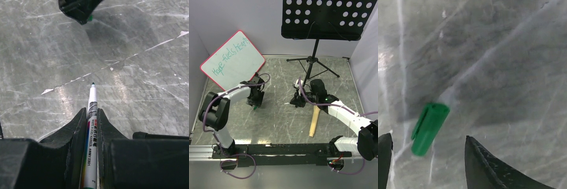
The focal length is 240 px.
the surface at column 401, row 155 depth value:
173 mm
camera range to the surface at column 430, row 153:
173 mm
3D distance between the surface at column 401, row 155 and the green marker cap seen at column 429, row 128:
40 mm
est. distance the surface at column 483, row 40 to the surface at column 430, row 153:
89 mm
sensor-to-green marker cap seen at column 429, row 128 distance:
152 mm
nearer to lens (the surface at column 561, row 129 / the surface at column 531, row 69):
the surface at column 531, row 69
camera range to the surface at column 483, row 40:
134 mm
